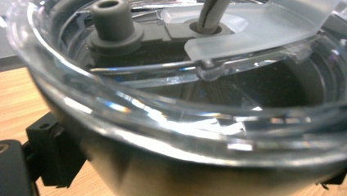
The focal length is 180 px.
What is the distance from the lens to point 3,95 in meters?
0.33

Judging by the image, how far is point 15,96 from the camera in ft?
1.09

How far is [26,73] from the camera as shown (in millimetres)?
386

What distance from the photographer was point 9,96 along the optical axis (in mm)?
333

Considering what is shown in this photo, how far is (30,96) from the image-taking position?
1.101ft

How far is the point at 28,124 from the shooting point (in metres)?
0.29

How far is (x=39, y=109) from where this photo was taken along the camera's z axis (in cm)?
31.3
